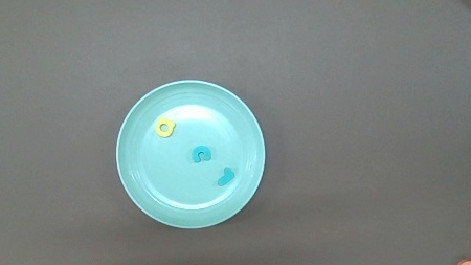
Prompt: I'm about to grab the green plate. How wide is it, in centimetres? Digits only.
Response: 19.5

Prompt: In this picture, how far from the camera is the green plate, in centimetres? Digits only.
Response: 55.3

